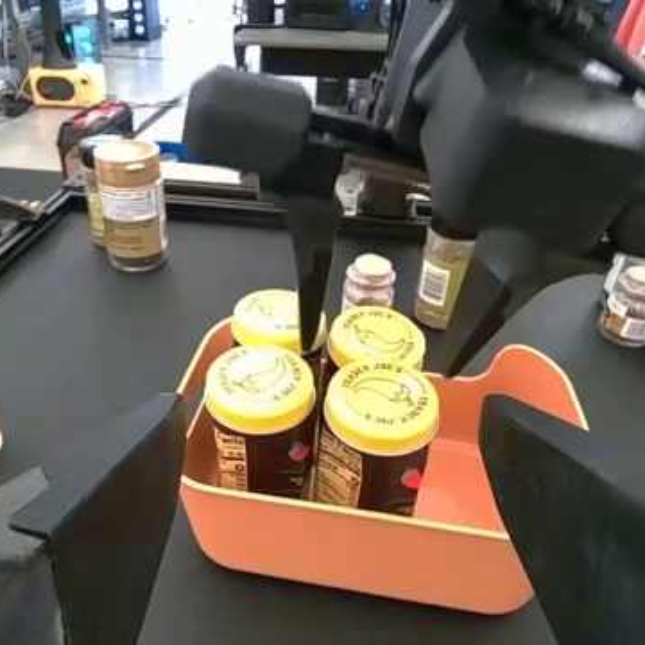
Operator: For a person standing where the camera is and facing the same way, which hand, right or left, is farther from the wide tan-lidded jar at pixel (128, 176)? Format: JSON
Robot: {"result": "right"}
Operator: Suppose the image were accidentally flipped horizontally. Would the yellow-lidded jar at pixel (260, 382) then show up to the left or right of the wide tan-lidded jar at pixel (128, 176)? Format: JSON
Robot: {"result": "left"}
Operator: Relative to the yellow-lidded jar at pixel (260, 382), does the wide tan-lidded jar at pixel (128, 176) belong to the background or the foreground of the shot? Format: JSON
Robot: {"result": "the background"}
